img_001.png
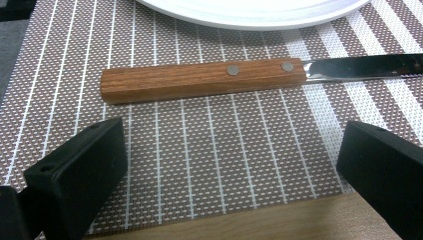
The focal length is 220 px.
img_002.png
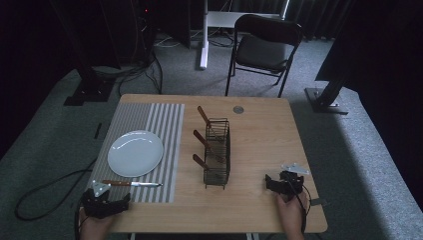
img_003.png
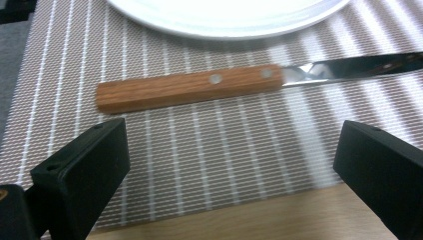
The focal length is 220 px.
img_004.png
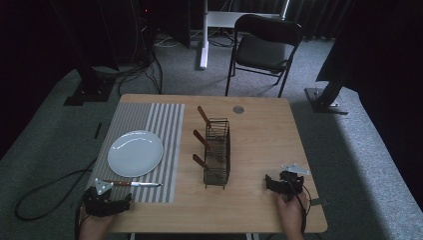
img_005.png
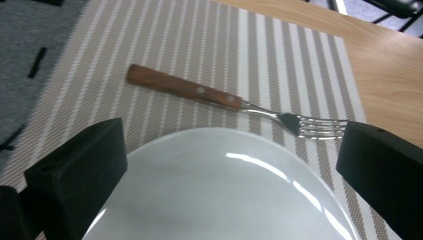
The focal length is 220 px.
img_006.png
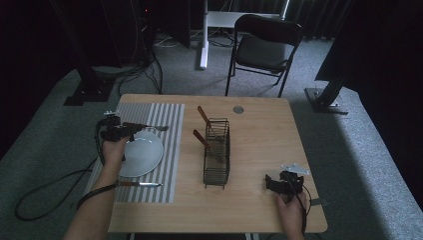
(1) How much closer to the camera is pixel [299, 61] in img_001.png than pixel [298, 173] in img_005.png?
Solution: 58 mm.
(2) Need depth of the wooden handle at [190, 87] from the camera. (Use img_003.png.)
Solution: Approx. 112 mm.
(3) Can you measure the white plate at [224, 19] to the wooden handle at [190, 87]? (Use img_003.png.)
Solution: Approx. 56 mm.
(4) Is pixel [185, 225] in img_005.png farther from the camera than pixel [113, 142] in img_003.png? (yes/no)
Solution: Yes.
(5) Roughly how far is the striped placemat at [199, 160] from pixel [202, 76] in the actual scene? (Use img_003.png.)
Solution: Approx. 43 mm.
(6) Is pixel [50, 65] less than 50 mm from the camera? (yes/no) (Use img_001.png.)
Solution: No.
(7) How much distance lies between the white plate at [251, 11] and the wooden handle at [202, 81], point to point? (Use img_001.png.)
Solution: Approx. 63 mm.
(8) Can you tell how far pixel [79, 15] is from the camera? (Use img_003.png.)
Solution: Approx. 152 mm.
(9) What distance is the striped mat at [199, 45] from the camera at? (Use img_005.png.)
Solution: Approx. 221 mm.
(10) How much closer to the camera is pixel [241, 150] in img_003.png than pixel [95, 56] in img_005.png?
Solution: 78 mm.
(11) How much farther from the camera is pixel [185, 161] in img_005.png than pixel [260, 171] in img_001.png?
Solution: 59 mm.
